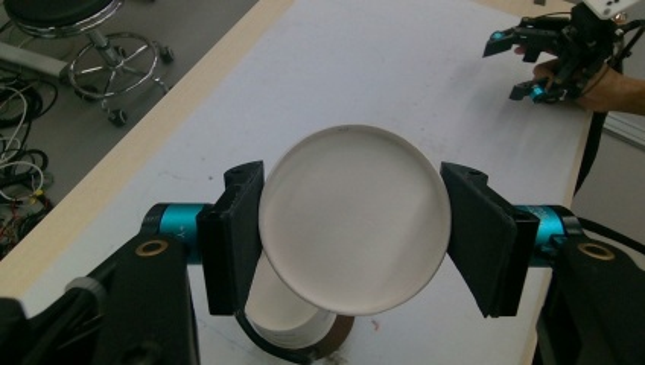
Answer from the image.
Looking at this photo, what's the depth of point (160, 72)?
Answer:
132.2 cm
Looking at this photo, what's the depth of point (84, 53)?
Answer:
132.6 cm
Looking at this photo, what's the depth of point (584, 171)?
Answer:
47.9 cm
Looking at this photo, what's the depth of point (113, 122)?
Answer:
120.4 cm
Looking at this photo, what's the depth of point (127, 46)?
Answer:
131.7 cm
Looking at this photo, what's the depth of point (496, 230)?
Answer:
7.1 cm
